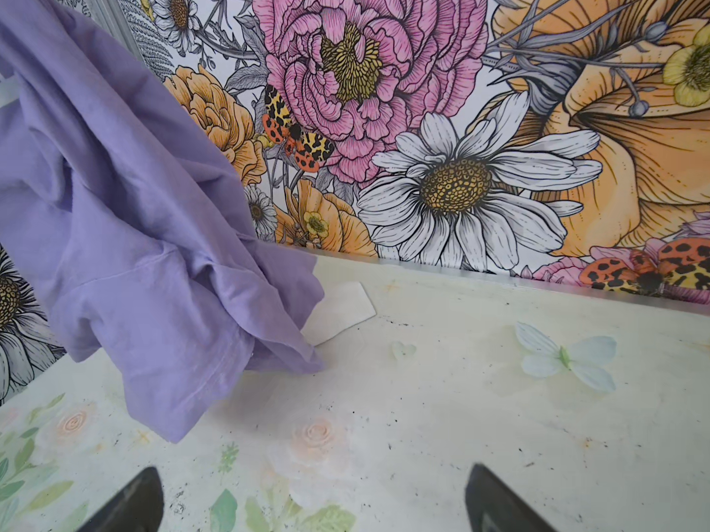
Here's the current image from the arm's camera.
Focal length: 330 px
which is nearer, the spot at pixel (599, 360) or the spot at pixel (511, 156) spot at pixel (599, 360)
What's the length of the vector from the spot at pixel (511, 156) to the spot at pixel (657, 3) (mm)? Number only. 165
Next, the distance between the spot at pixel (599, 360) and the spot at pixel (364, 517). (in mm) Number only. 320
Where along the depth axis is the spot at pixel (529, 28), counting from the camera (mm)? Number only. 414
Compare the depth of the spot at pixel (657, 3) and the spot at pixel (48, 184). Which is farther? spot at pixel (657, 3)
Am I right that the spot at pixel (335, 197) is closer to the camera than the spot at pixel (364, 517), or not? no
